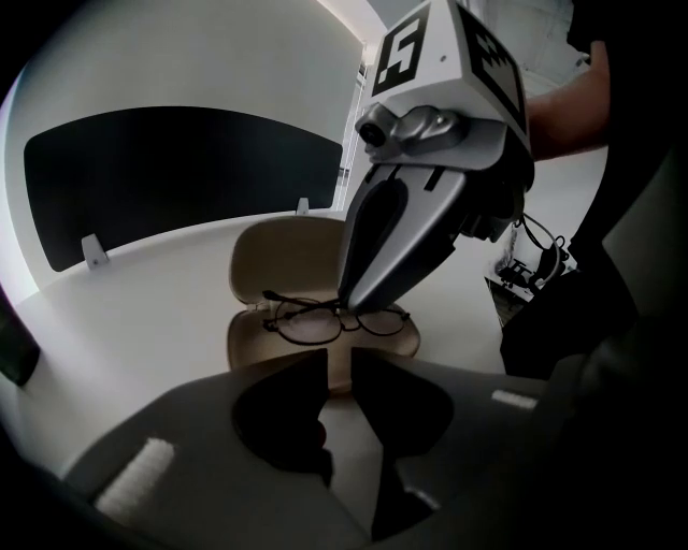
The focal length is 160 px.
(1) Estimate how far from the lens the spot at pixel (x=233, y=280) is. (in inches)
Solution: 4.6 inches.
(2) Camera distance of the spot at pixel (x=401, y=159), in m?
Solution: 0.100 metres.
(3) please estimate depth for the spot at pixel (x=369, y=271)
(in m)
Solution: 0.100 metres.
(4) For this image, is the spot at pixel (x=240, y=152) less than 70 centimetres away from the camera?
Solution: Yes.
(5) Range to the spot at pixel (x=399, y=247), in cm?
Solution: 8.7 centimetres.
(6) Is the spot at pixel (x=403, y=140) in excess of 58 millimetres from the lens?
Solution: Yes.
